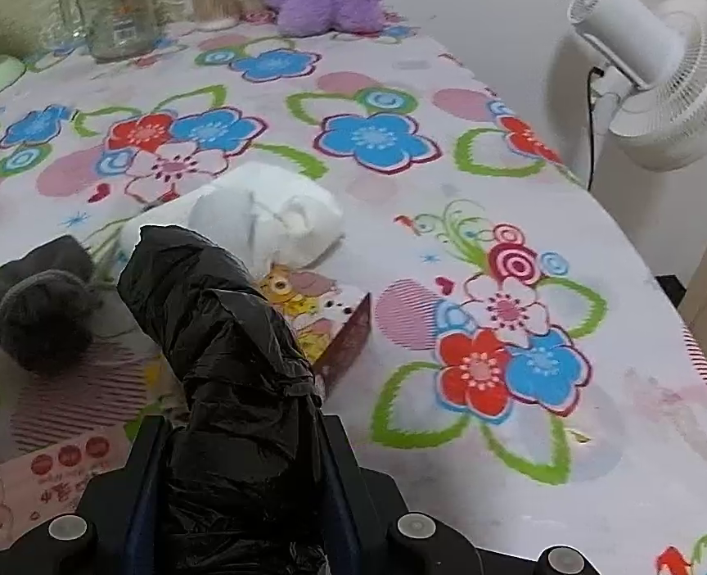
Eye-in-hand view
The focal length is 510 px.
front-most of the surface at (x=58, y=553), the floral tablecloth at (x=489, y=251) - the surface at (x=58, y=553)
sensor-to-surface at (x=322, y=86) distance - 38.5 cm
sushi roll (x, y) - no sushi roll in this image
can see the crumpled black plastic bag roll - yep
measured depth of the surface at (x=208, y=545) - 9.0 cm
